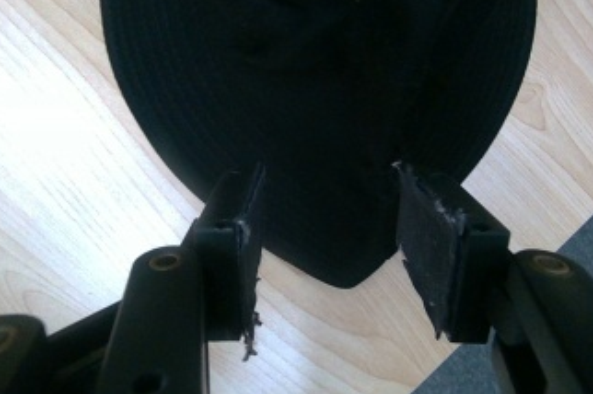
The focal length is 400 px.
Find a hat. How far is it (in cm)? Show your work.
Location: (262, 81)
Endpoints: (139, 122), (501, 122)
Apparent size = 501 - 139 = 362 px
Physical size ≈ 21.0 cm
Depth = focal length * physical size / apparent size = 400 * 21.0 / 362 = 23.2 cm
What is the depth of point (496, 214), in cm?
24.4
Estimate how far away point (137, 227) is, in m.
0.226
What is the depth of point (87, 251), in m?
0.223
